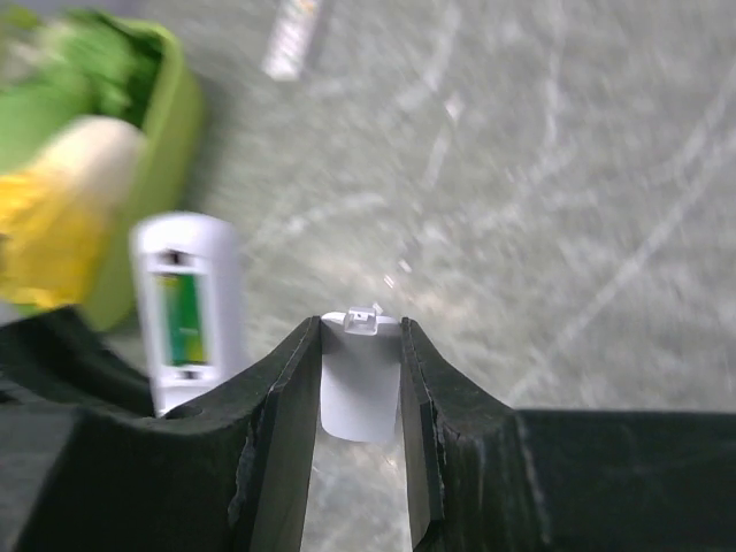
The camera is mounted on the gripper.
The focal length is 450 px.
0.04 m of clearance, enough for the green battery near <179, 293>? yes
Say the depth of the green battery near <179, 293>. 0.214 m
Can u tell how long the green battery near <179, 293> is 0.046 m
